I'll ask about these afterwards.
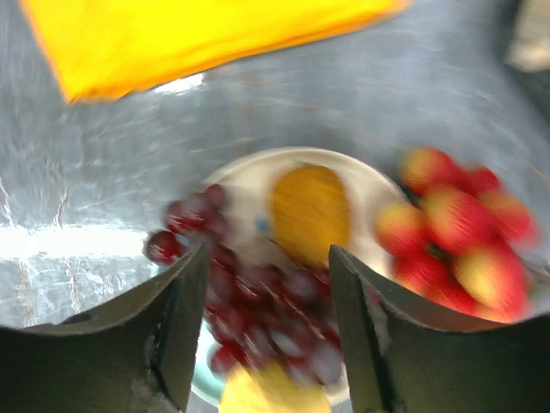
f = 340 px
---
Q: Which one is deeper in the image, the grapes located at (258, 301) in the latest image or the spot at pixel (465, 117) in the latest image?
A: The spot at pixel (465, 117) in the latest image.
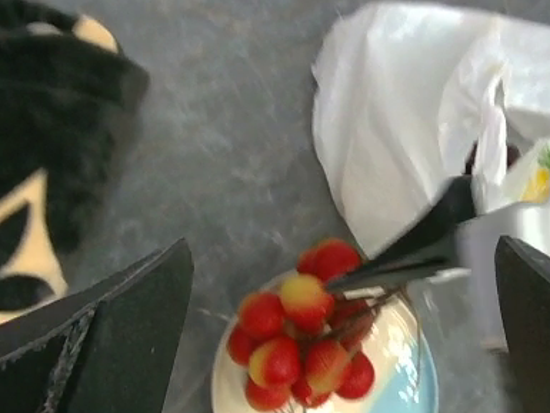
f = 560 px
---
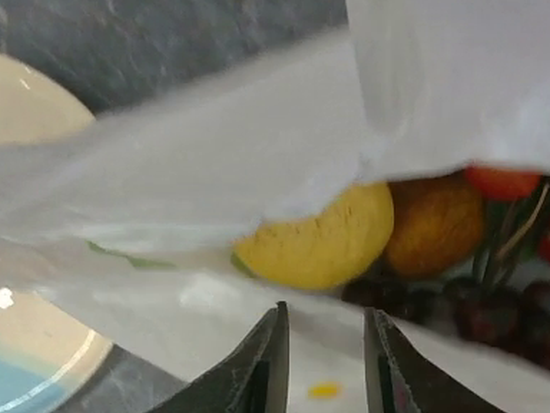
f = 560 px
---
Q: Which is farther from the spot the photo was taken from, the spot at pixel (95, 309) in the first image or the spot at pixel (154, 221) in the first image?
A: The spot at pixel (154, 221) in the first image.
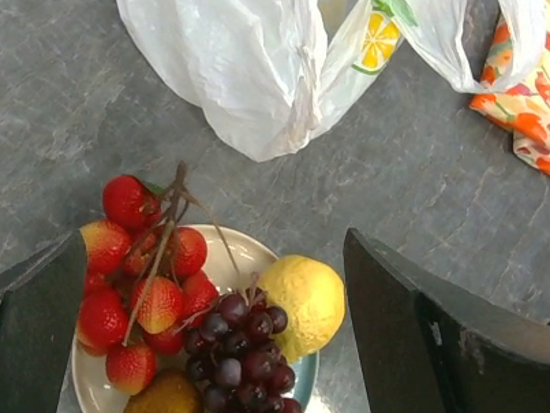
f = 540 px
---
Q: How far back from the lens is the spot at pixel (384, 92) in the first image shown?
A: 9.9 inches.
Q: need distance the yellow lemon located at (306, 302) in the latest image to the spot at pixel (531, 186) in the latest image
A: 13.9 inches.
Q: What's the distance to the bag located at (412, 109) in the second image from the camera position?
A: 18.4 inches.
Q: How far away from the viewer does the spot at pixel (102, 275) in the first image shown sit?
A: 9.0 inches.
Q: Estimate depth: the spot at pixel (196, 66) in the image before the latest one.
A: 12.8 inches.
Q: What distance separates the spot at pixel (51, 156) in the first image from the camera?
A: 8.2 inches.
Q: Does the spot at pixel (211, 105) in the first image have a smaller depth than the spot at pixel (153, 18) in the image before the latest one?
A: Yep.
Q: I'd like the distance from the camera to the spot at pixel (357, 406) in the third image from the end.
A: 19.7 inches.
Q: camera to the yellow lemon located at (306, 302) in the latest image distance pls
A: 16.5 inches.
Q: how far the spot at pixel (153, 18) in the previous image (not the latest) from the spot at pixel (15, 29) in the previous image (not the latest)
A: 2.9 inches.
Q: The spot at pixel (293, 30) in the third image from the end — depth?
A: 24.7 inches.
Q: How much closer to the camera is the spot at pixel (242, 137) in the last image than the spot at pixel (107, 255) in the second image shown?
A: 2.8 inches.
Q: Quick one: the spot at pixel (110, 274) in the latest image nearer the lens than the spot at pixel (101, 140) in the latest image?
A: Yep.
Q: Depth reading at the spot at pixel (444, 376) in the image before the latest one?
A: 3.7 inches.
